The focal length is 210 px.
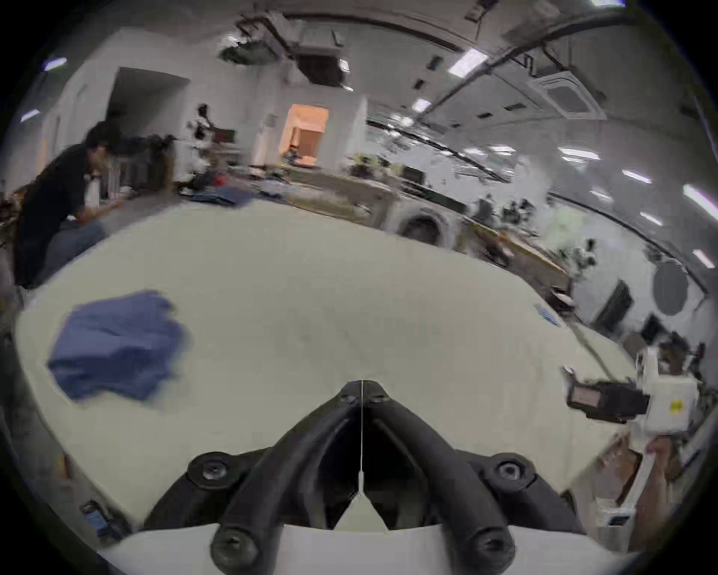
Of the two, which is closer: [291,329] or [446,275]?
[291,329]

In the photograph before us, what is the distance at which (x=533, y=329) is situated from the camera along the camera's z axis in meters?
0.630

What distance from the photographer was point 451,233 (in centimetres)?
158.0

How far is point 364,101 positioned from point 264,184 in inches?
164.22

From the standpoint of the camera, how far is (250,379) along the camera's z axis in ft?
0.820

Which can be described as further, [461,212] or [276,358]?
[461,212]

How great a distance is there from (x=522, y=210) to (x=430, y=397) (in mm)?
4834

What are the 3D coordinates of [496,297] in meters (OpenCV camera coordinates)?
(0.566, 0.040, 0.761)

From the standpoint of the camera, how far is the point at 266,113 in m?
4.046

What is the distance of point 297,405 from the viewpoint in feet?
0.805

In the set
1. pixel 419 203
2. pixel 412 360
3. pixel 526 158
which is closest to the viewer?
pixel 412 360

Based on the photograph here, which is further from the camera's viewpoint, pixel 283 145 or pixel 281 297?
pixel 283 145

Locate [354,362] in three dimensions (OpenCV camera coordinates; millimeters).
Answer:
(-8, 122, 338)

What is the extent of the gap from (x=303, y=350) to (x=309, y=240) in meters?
0.452

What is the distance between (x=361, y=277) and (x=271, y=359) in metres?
0.343

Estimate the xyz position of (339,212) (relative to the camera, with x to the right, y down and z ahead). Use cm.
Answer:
(-16.8, -63.7, 171.7)

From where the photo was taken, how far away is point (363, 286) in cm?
53.9

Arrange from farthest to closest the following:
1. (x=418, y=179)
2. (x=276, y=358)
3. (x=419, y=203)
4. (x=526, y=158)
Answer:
(x=418, y=179) > (x=526, y=158) > (x=419, y=203) > (x=276, y=358)

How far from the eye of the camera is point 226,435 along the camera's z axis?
176mm

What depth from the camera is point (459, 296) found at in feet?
2.165

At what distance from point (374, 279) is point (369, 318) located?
0.574ft

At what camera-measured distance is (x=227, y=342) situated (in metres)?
0.281

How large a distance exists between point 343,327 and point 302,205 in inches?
60.46
